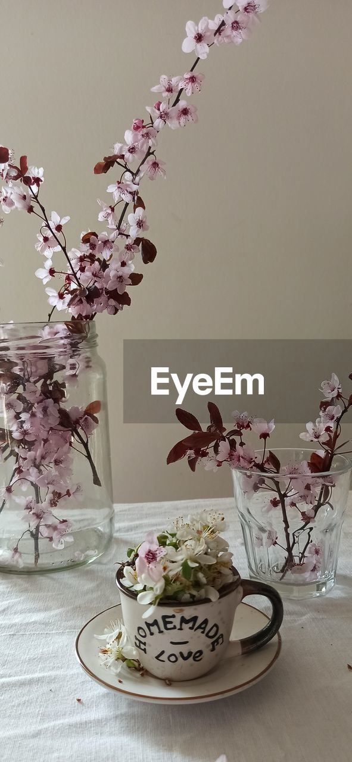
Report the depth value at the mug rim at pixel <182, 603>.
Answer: 22.3in
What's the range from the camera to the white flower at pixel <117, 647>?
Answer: 23.5in
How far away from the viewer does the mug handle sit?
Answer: 24.0in
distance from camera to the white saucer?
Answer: 22.7in
